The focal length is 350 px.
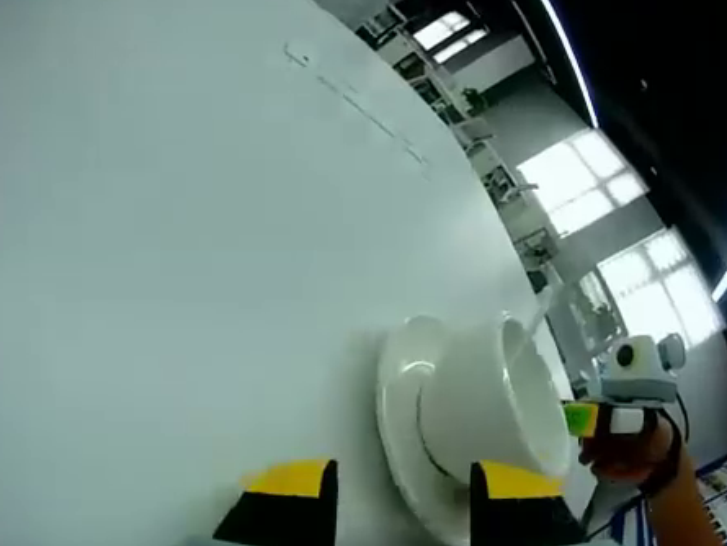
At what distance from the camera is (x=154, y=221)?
131 mm

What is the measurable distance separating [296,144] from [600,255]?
525.3cm

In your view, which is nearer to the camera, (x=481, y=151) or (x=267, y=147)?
(x=267, y=147)

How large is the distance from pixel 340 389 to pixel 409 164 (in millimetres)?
374

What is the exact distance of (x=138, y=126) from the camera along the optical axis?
0.14 meters

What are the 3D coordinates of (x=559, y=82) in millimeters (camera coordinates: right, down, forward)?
(3269, -3419, 4626)

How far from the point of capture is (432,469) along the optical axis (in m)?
0.17

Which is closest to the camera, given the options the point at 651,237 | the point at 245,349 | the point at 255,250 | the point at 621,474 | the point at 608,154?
the point at 245,349

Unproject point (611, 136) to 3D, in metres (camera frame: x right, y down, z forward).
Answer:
(3.878, -2.321, 4.173)

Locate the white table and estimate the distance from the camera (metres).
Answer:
(141, 244), 0.121 metres

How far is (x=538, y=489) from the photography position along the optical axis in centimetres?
7.5

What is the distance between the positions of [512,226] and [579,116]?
2.39m

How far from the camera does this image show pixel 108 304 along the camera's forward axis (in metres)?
0.10

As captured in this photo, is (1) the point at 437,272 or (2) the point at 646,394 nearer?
(2) the point at 646,394

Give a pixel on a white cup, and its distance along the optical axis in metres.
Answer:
[487, 394], 0.145 metres

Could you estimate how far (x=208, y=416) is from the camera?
0.357ft

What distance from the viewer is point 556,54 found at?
4.00m

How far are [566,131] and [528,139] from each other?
27.55 inches

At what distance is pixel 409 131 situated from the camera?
580mm

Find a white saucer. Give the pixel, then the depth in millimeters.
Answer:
(402, 416), 175 millimeters
